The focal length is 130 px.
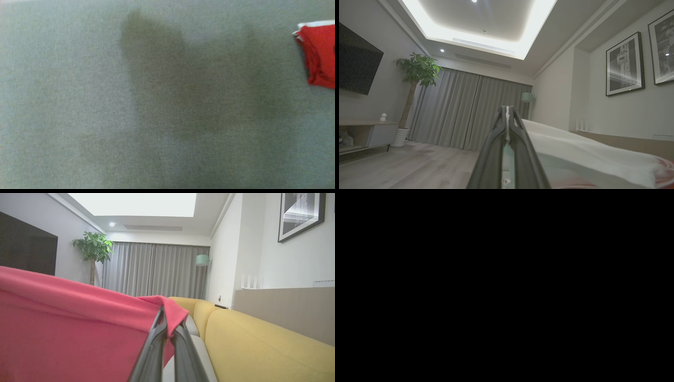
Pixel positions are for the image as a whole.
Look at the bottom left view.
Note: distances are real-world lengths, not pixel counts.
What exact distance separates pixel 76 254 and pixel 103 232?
4.079ft

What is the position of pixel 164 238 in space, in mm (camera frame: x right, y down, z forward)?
(-90, -1590, 3461)

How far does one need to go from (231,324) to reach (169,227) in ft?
10.168

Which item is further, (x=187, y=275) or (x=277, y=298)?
(x=187, y=275)

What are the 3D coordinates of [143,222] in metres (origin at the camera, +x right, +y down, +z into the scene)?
(-0.581, -1.807, 3.091)

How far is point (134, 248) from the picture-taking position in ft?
11.847

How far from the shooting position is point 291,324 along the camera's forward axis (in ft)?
2.227

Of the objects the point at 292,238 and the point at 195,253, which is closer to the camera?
the point at 292,238

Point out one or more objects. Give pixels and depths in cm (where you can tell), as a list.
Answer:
- yellow sofa (261, 345): 48.2 cm
- red garment (65, 324)

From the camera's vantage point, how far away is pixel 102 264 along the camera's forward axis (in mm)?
3719

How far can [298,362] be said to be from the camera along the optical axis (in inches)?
13.10

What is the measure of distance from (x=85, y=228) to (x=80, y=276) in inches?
44.39

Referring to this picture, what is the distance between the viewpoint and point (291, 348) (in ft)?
1.264

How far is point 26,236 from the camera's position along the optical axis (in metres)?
1.739

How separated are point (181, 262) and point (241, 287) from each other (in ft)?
7.358

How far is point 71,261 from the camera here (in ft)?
8.740

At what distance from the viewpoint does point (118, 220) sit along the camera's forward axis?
3078 millimetres

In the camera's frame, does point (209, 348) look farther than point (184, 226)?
No
